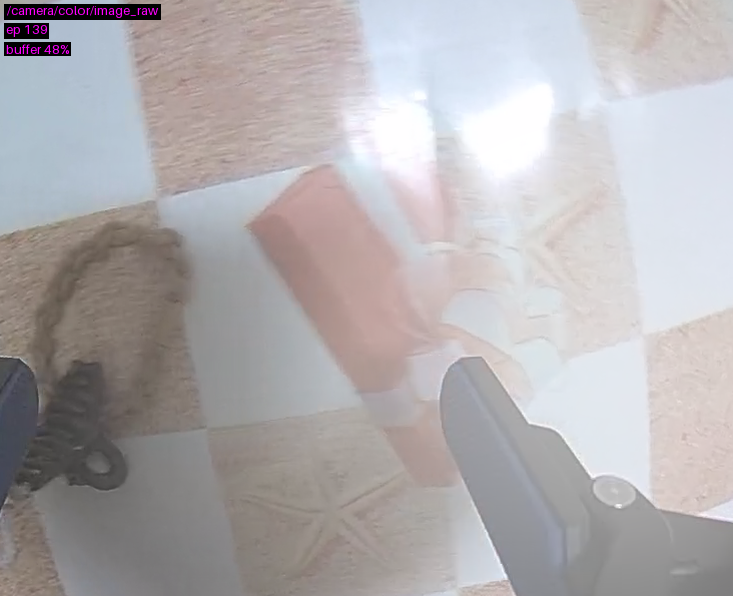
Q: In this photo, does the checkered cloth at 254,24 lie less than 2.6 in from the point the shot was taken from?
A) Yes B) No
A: B
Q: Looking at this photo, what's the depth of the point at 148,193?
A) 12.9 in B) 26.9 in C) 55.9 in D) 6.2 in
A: D
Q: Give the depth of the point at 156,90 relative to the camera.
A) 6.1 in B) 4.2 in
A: A
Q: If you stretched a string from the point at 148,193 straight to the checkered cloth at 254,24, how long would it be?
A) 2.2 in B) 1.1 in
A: A
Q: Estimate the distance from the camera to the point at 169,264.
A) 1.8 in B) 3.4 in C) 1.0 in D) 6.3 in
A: D
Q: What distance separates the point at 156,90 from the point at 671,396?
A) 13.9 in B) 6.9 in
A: B
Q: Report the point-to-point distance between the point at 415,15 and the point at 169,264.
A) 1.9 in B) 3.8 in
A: B
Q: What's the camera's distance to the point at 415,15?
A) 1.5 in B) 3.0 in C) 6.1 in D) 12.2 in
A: C
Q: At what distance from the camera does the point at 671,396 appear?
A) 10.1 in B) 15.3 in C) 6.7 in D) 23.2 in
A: C
